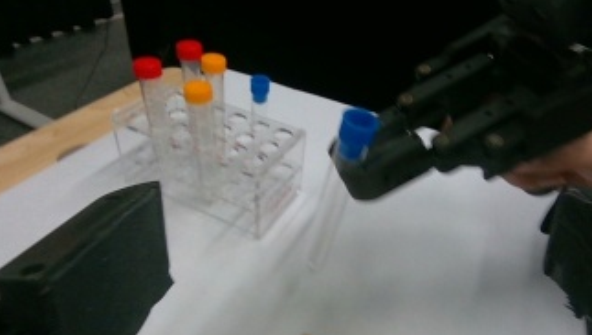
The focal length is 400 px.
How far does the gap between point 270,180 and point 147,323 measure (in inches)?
5.72

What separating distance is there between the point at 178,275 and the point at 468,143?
24.1cm

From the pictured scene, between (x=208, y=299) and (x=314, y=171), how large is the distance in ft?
0.610

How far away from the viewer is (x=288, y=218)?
37.1 centimetres

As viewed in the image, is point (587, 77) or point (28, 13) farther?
point (28, 13)

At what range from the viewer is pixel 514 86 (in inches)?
7.38

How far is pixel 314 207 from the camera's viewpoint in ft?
1.265

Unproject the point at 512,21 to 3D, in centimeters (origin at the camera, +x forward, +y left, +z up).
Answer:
(19.5, -10.8, 7.4)

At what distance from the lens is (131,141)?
1.347ft

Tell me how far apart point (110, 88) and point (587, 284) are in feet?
6.724

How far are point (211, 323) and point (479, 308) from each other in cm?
20.7

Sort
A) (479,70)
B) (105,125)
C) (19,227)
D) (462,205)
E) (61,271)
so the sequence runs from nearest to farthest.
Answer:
(61,271), (479,70), (19,227), (462,205), (105,125)

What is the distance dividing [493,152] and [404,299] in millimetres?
183

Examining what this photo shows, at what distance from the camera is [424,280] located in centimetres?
32.2

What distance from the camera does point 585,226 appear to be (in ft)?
0.245

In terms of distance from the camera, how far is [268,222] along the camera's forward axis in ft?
1.167

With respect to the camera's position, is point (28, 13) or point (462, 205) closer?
point (462, 205)

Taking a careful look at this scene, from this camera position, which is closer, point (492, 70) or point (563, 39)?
point (563, 39)

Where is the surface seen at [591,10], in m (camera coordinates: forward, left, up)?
(0.149, -0.114, 0.061)

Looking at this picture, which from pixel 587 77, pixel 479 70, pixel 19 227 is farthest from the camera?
pixel 19 227

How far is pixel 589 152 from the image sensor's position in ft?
0.603

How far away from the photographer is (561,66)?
0.166 m

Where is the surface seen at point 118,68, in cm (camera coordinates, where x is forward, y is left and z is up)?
(205.4, 88.3, 49.2)
